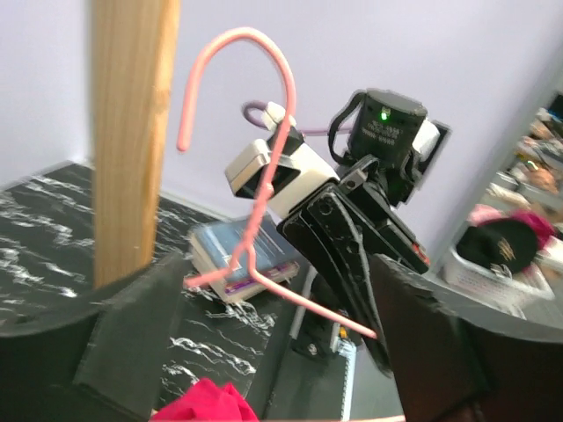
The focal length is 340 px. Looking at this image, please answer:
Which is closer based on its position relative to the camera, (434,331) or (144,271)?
(434,331)

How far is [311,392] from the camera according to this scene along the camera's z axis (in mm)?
575

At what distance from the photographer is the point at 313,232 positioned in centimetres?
25.3

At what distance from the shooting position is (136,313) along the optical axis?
10.0 cm

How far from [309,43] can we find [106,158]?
65.8 centimetres

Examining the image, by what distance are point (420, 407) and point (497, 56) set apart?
79.7cm

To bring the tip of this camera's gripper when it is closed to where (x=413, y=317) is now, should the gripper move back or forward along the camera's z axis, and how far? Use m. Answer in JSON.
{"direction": "back", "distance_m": 0.046}

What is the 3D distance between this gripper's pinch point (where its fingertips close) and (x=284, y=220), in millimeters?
118

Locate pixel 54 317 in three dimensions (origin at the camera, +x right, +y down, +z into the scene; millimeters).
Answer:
(-51, 23, 75)

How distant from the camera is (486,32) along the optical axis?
670mm

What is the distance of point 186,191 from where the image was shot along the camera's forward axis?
1010 millimetres

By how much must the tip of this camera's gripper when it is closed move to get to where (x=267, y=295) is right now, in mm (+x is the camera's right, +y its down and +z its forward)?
(-31, 158, 597)

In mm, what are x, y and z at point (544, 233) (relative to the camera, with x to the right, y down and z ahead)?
(718, 53, 932)

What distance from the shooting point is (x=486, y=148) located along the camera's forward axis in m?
0.77

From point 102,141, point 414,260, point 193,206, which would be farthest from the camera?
point 193,206

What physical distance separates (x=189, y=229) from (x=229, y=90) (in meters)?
0.36

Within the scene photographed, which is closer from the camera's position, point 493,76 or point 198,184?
point 493,76

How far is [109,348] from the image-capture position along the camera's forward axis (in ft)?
0.28

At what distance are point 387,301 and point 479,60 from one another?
29.79 inches

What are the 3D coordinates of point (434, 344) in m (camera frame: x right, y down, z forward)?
(0.040, 0.034, 0.090)

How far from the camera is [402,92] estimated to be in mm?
760

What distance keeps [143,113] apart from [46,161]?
0.88 metres

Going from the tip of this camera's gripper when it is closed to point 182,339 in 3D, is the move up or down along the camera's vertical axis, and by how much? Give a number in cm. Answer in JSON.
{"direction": "down", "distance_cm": 20.0}

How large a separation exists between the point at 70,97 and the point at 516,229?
123.1 cm

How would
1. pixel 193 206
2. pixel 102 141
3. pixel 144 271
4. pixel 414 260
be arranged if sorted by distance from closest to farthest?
pixel 144 271, pixel 102 141, pixel 414 260, pixel 193 206

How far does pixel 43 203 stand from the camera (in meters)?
0.79
